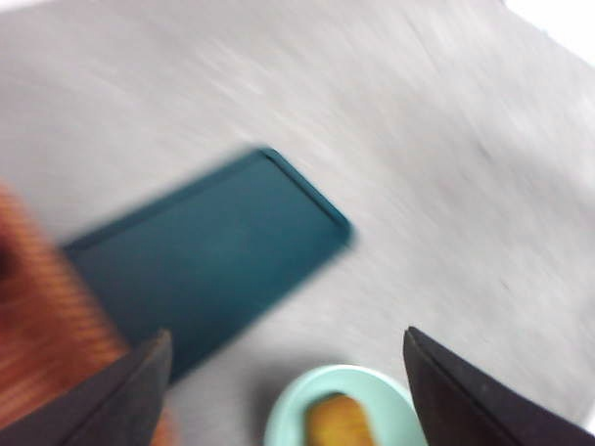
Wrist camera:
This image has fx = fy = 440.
Operator: For this frame, decide whether the end effector is aligned with the plate located at 214,254 to within 5 cm.
Options: Yes | No
Robot: No
Operator: Left/right offset of the bowl located at 282,430 with respect to the end effector?
Robot: 0.7 cm to the left.
Operator: how far to the golden fruit located at 341,445 from the fingertips
Options: 23.0 cm | 38.5 cm
Robot: 23.0 cm
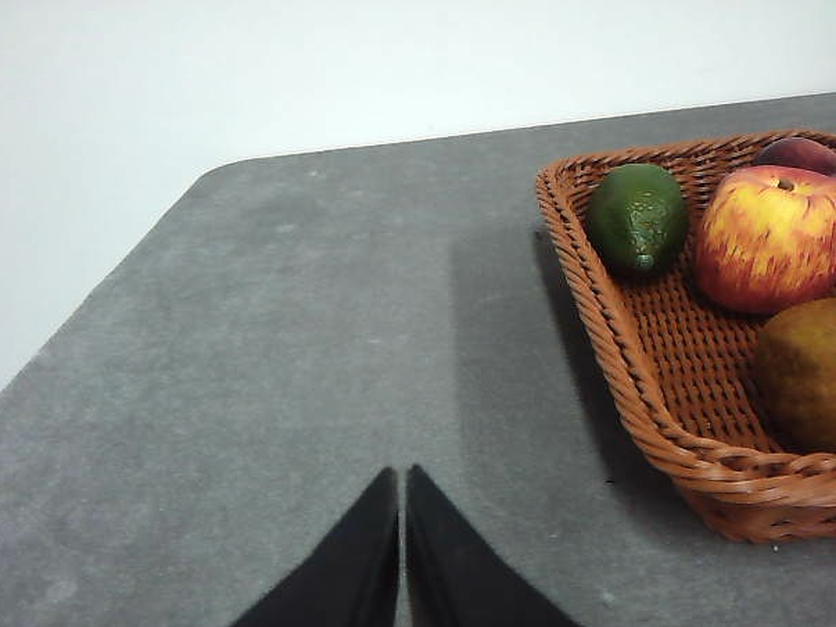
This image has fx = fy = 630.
Operator: Left/right offset of the golden fruit with respect to the end effector?
Options: 14.9 cm to the right | 14.9 cm to the left
Robot: 14.9 cm to the right
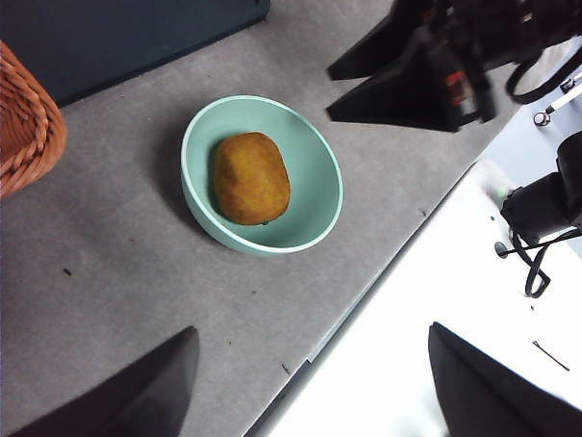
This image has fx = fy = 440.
Operator: Left/right offset of the golden fruit with respect to the end effector?
Options: 4.6 cm to the left | 4.6 cm to the right
Robot: 4.6 cm to the left
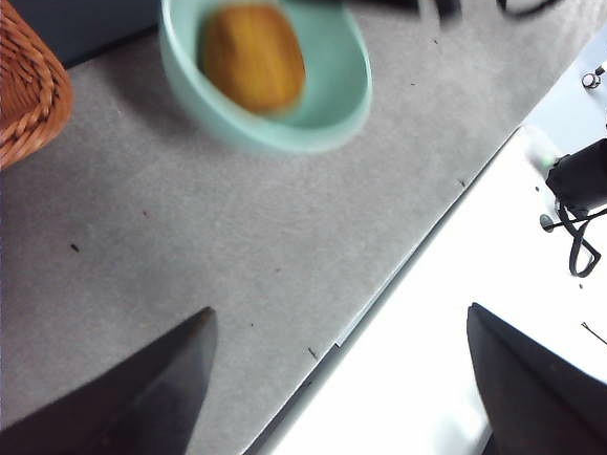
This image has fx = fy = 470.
Operator: Left/right offset of the golden fruit with respect to the end effector?
Options: 5.8 cm to the left | 5.8 cm to the right
Robot: 5.8 cm to the left
